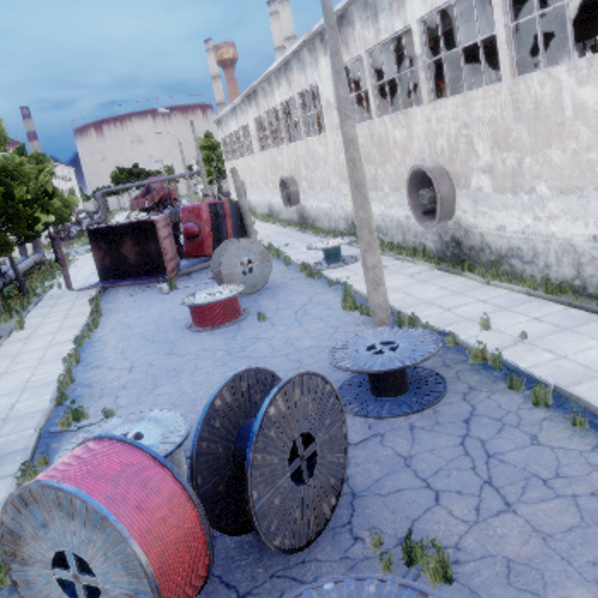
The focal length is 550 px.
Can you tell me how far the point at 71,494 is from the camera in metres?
5.13

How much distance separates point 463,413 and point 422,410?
675 millimetres

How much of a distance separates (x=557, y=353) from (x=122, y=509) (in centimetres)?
865

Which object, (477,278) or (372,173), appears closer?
(477,278)

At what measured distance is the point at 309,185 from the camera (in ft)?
105

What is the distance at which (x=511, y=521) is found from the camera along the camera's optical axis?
22.2ft

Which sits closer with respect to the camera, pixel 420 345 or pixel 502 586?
pixel 502 586

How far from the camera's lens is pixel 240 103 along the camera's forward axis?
44234mm

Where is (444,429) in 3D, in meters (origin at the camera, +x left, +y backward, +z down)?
(-2.27, -8.94, 2.00)

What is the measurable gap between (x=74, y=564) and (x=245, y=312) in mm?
12388

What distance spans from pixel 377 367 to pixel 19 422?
331 inches

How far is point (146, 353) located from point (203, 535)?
34.4 feet

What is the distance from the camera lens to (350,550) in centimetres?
676

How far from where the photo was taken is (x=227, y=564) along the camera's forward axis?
691 centimetres

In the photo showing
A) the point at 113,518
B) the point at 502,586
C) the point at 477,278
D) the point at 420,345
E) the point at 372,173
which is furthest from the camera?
the point at 372,173

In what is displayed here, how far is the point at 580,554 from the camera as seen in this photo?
20.1ft

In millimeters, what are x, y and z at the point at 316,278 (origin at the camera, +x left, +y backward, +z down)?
(-597, -20467, -856)

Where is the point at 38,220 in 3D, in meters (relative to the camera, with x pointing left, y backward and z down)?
(13.45, -27.45, -4.15)

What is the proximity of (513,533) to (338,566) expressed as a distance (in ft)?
6.61

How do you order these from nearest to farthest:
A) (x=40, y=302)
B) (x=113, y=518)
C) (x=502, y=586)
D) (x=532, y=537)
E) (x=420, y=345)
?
(x=113, y=518), (x=502, y=586), (x=532, y=537), (x=420, y=345), (x=40, y=302)

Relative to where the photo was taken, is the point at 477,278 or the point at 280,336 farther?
the point at 477,278

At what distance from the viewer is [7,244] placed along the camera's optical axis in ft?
67.3

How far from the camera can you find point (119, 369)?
48.5ft
